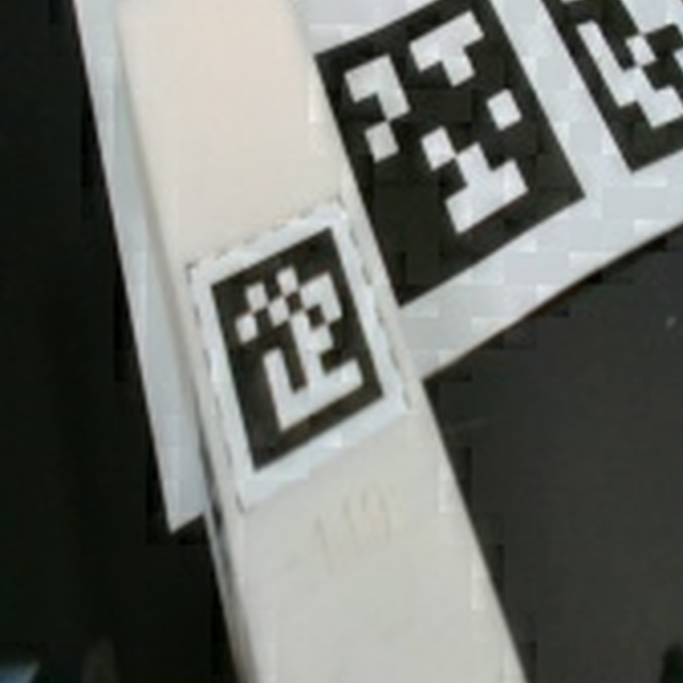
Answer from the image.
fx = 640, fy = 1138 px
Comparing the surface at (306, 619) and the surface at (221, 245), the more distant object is the surface at (221, 245).
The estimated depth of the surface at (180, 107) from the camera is 11 cm.
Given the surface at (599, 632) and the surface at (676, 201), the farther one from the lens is the surface at (676, 201).
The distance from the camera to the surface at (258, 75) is 11 cm.
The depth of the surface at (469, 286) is 14 cm.
